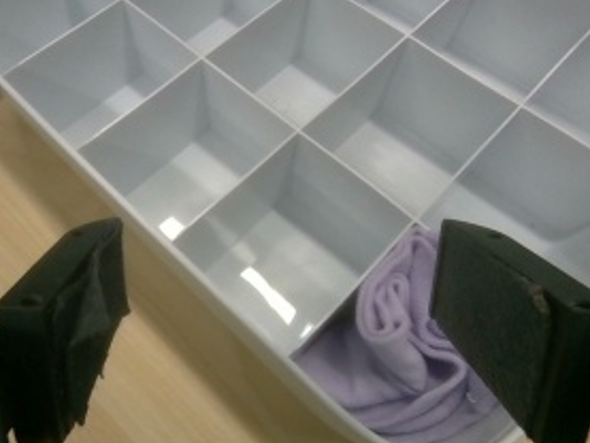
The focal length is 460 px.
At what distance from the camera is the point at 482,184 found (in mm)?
261

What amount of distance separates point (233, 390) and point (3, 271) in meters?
0.132

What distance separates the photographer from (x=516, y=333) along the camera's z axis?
0.080 m

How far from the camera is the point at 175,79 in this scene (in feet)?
0.687

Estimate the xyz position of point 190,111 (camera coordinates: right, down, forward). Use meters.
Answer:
(-0.055, -0.057, 0.236)

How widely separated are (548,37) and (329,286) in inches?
7.19

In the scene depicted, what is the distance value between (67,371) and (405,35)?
0.715 ft

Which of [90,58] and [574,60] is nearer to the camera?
[90,58]

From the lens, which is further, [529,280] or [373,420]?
[373,420]

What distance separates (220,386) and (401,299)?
9.1 cm

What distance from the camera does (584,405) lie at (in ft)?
0.243

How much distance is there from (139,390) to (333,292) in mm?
101

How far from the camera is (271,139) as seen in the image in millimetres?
221

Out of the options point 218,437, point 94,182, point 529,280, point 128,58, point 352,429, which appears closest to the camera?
point 529,280

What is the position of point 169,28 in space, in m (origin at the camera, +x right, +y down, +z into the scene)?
(-0.076, -0.116, 0.269)

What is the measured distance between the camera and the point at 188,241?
0.615ft

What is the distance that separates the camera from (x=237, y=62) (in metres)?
0.242

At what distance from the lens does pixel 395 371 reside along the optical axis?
0.171 metres

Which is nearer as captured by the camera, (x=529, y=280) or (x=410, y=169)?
(x=529, y=280)

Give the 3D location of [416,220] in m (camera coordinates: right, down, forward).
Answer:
(0.046, -0.001, 0.188)

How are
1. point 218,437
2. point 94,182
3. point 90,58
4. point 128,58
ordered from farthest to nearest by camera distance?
1. point 128,58
2. point 90,58
3. point 218,437
4. point 94,182

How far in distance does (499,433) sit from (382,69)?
0.163 meters

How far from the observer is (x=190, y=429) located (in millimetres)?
201
